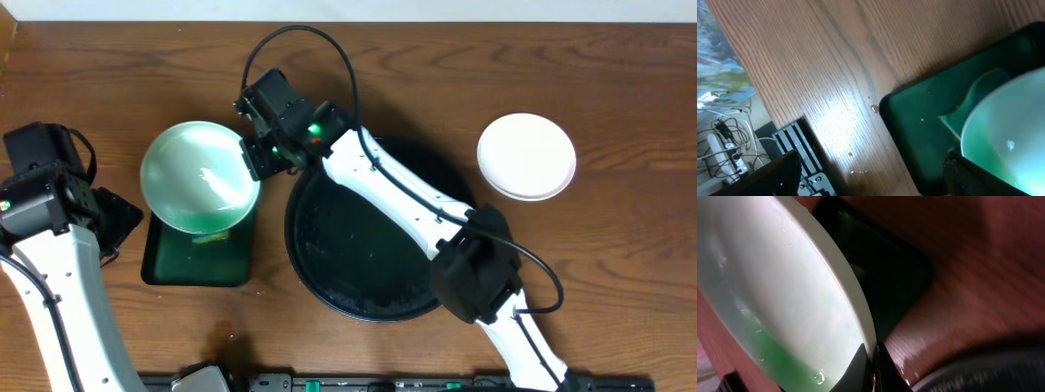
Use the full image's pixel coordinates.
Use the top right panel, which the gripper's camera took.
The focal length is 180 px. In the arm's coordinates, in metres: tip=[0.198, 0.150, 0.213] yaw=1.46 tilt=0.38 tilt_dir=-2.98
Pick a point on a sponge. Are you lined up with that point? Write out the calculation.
Sponge: at (972, 100)
Spot straight below the gripper: (884, 106)
Error right in the image ≈ 0.137 m
Error up in the image ≈ 0.015 m
Image right, in the arm's axes = (cos(yaw), sin(yaw)) = (cos(1.46), sin(1.46)) = (0.111, 0.994)
Image up, in the arm's axes = (-sin(yaw), cos(yaw)) = (-0.994, 0.111)
Move = error right * image right + error up * image up = 0.137 * (0.111, 0.994) + 0.015 * (-0.994, 0.111) = (0.000, 0.138) m
Target = tip + move = (0.198, 0.150) + (0.000, 0.138) = (0.198, 0.288) m
Distance to move = sqrt(0.000^2 + 0.138^2) = 0.138 m
Lined up (within 0.02 m)? 0.138 >= 0.02, so no
